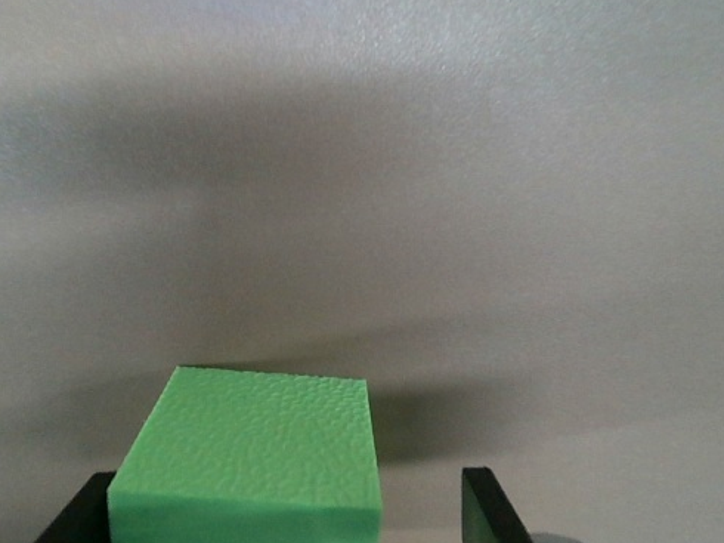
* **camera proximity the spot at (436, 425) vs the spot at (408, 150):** The spot at (408, 150)
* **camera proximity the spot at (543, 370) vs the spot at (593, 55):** The spot at (593, 55)
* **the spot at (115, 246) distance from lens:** 163 mm
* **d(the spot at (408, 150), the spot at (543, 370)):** 81 mm
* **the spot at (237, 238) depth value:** 164 mm
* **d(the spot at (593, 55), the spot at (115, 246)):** 142 mm
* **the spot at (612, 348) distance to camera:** 180 mm
